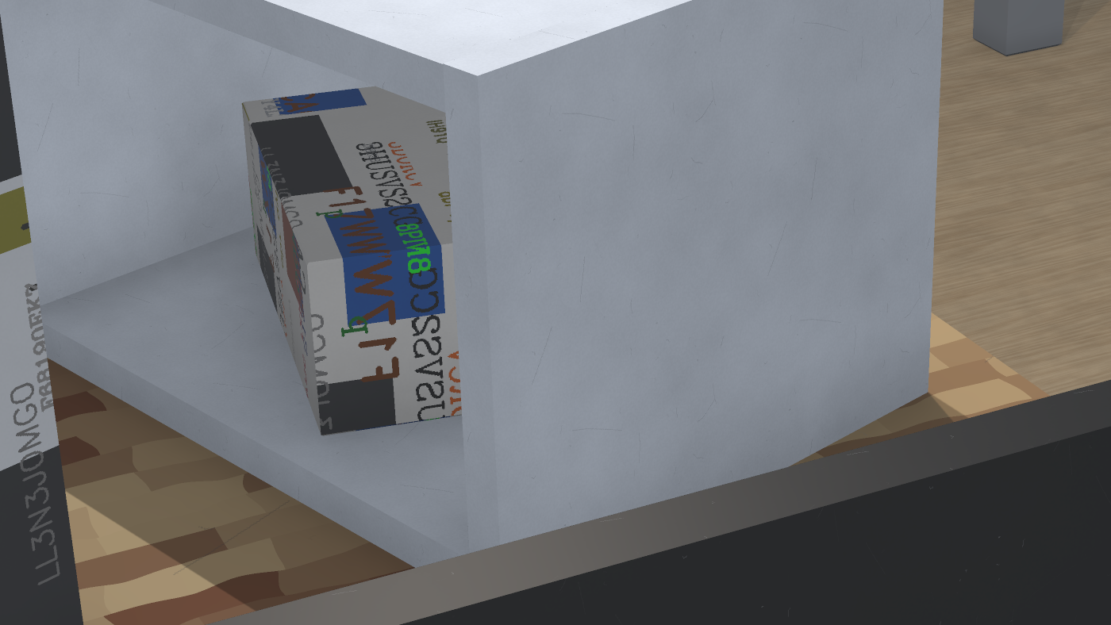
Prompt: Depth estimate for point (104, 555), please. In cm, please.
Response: Around 79.6 centimeters

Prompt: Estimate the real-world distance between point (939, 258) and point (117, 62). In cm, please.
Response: Around 211.9 centimeters

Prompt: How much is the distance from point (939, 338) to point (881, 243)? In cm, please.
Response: Around 9.6 centimeters

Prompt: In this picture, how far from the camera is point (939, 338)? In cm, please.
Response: Around 91.6 centimeters

